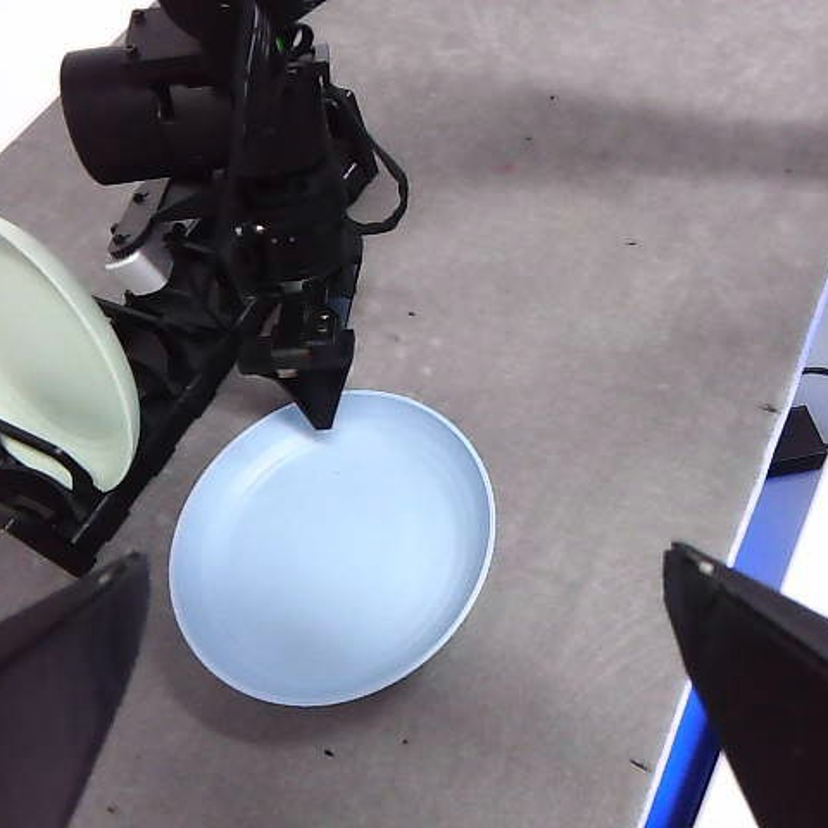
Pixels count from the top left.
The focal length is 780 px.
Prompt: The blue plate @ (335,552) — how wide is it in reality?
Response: 20.0 cm.

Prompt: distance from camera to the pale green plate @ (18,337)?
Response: 51.8 cm.

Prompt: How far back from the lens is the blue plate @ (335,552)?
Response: 48.1 cm.

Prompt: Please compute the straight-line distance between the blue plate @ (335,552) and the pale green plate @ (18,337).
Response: 25.5 cm.

